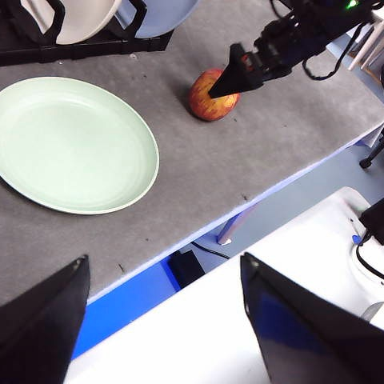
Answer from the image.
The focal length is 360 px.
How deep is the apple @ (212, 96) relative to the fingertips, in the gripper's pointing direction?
43.0 cm ahead.
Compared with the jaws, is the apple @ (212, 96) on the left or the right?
For the apple @ (212, 96), it's right.
